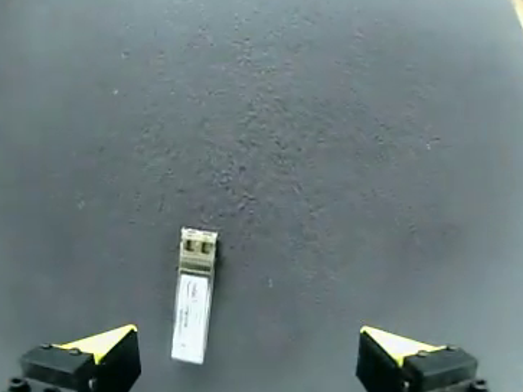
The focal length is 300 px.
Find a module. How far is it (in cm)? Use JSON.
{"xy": [190, 296], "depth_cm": 11.5}
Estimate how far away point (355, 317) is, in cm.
12.1
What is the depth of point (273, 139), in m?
0.12
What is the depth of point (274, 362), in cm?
12.1
